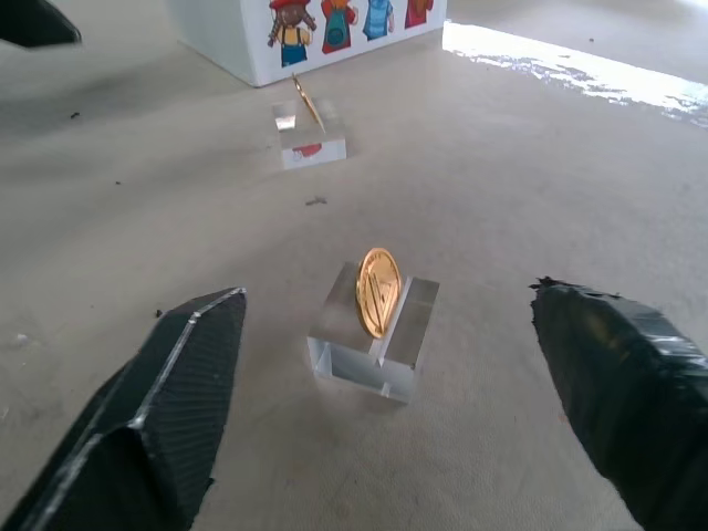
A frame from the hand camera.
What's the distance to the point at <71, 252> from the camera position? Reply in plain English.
Looking through the camera, the point at <71, 252> is about 16.5 cm away.

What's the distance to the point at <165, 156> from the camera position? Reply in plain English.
Looking through the camera, the point at <165, 156> is about 21.3 cm away.

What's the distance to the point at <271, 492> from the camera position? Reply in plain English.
Looking through the camera, the point at <271, 492> is about 10.2 cm away.

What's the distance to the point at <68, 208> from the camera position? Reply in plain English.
Looking through the camera, the point at <68, 208> is about 18.5 cm away.

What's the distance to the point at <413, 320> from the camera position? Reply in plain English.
Looking through the camera, the point at <413, 320> is about 11.7 cm away.

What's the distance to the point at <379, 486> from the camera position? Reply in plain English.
Looking through the camera, the point at <379, 486> is about 10.3 cm away.

